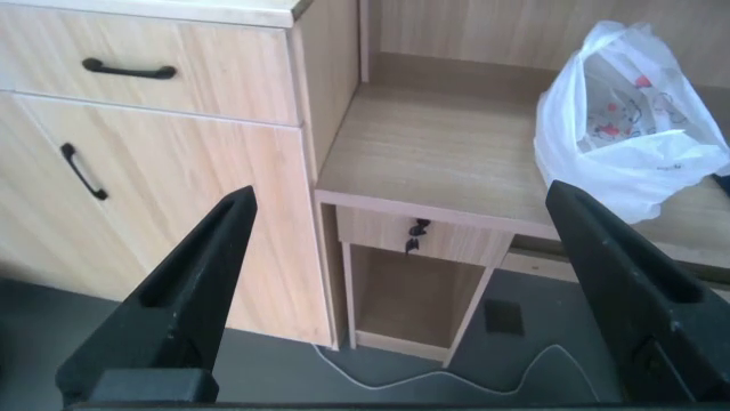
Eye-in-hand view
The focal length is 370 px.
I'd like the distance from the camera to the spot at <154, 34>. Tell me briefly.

The spot at <154, 34> sits about 39.3 centimetres away.

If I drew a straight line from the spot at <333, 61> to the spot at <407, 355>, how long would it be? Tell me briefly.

Somewhere around 74.4 centimetres.

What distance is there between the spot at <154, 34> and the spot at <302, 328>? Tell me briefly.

That's roughly 64.5 centimetres.

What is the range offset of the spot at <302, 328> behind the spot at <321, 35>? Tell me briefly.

That's about 40.0 centimetres.

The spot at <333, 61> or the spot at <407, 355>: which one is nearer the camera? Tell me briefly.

I'd say the spot at <333, 61>.

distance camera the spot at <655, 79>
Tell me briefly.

It's about 58.0 centimetres away.

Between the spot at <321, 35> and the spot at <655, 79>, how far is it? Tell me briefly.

Around 52.1 centimetres, point to point.

